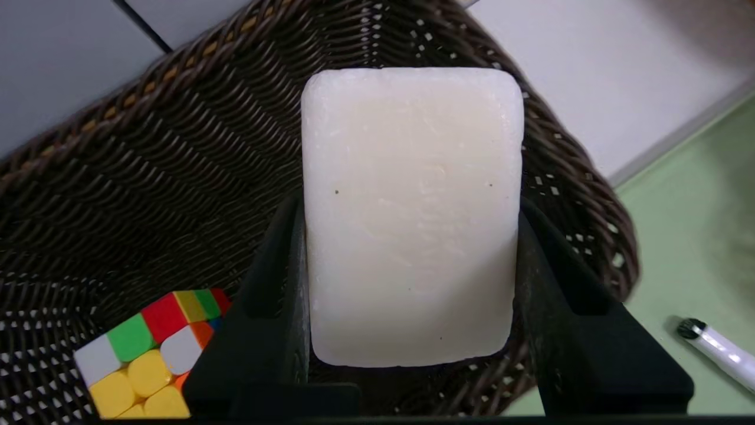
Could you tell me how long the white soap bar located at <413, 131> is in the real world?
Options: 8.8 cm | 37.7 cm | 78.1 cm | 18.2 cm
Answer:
8.8 cm
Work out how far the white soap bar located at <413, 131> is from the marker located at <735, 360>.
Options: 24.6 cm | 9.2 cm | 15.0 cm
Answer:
24.6 cm
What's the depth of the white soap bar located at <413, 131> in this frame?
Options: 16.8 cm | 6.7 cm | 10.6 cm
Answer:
10.6 cm
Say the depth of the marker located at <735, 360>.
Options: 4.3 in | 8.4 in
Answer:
8.4 in
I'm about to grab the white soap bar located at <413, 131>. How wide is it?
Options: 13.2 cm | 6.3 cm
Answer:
6.3 cm
